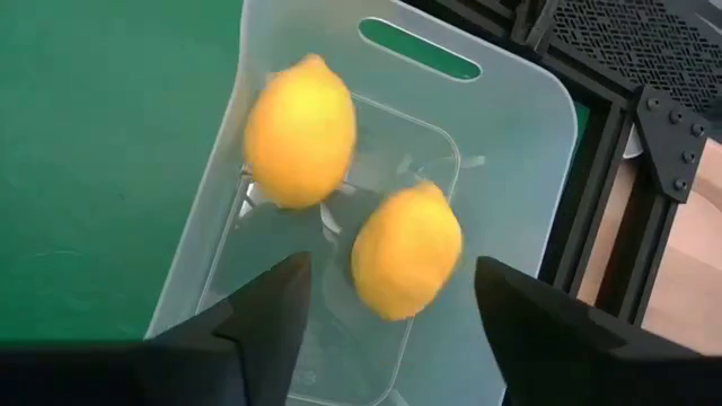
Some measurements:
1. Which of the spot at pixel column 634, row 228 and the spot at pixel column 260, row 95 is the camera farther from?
The spot at pixel column 634, row 228.
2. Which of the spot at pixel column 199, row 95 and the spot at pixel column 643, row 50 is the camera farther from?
The spot at pixel column 643, row 50.
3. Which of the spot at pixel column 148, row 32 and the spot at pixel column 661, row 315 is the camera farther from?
The spot at pixel column 661, row 315.
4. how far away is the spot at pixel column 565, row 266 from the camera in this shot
0.228 m.
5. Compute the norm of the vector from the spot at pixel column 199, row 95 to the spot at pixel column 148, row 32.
0.040 m.
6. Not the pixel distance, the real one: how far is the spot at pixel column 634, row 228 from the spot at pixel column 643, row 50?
0.487 m.
